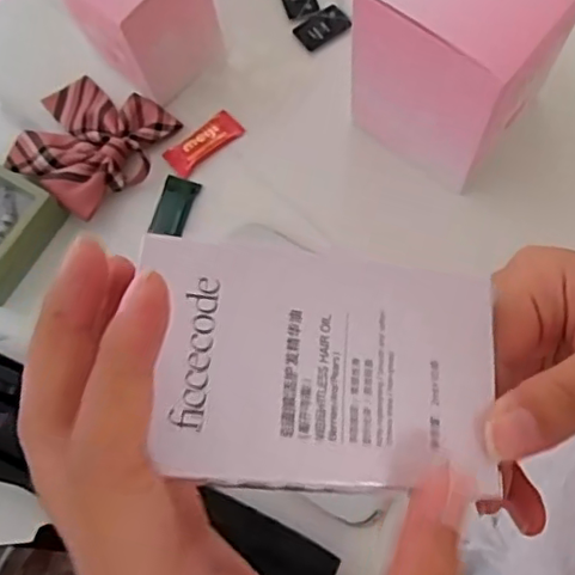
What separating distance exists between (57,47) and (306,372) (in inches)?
20.93

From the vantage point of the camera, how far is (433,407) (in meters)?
0.18

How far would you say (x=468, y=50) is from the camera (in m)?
0.38

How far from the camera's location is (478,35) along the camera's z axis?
0.39 m

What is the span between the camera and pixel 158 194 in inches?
22.03

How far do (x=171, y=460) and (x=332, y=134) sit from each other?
440 millimetres

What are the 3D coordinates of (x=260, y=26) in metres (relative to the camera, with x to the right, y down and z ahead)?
(-0.024, -0.231, 0.587)

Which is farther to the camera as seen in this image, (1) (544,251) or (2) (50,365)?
(1) (544,251)

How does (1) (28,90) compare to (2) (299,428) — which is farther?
(1) (28,90)

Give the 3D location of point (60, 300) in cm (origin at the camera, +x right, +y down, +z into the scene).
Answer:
(-5.4, 0.3, 16.9)

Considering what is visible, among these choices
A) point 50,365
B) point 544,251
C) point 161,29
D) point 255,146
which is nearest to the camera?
point 50,365

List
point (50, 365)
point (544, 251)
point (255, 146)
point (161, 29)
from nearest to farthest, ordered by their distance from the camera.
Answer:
point (50, 365)
point (544, 251)
point (161, 29)
point (255, 146)

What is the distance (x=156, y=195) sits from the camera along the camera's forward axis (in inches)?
21.98

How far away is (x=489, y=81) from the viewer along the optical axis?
38.5 centimetres

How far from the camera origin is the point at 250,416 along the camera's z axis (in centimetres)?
17.5

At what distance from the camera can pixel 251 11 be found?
0.59 meters

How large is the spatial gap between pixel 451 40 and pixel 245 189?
0.737ft

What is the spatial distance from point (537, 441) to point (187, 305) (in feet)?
0.33

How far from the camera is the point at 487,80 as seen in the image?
1.267 feet

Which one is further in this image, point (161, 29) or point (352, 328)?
point (161, 29)

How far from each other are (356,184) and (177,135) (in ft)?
0.51

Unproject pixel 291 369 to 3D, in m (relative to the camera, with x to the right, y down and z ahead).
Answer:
(0.001, 0.021, 0.180)

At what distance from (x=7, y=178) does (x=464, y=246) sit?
360 mm
